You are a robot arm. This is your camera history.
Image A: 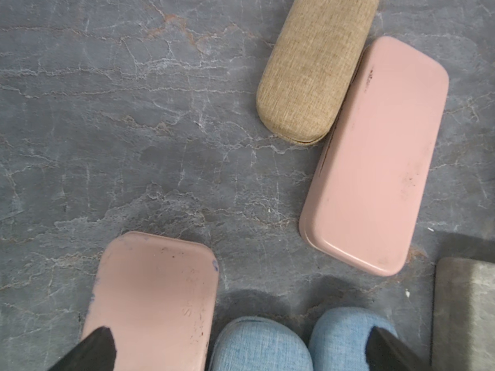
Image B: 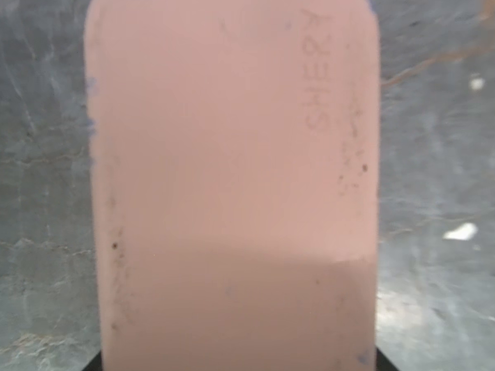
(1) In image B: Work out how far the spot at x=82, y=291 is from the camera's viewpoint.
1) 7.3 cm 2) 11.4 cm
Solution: 2
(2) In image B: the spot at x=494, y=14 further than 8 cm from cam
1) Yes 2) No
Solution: 1
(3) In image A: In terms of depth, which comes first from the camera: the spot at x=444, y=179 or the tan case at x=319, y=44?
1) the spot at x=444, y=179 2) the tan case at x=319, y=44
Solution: 2
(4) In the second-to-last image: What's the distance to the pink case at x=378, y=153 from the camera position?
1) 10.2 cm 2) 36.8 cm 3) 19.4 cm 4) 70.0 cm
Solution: 3
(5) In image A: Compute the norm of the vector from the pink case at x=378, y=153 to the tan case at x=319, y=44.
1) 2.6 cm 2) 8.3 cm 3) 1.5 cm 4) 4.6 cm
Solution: 2
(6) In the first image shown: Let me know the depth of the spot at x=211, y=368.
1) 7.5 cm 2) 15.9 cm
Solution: 2
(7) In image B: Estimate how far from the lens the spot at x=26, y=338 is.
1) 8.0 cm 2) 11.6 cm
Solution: 2
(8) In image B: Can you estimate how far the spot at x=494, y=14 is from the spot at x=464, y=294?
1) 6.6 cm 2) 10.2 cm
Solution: 2
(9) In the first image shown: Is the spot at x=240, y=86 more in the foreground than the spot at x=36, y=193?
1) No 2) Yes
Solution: 1
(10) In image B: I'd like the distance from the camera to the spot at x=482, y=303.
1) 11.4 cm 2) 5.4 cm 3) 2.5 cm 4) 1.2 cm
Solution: 1
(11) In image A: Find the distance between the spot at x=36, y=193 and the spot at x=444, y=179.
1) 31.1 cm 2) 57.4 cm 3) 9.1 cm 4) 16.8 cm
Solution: 1
